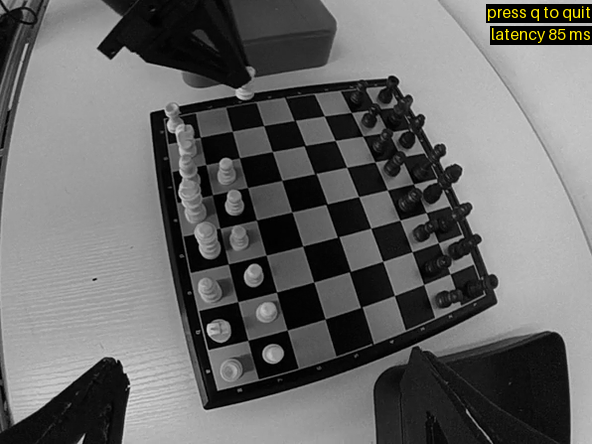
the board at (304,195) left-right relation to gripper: Right.
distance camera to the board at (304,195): 301 mm.
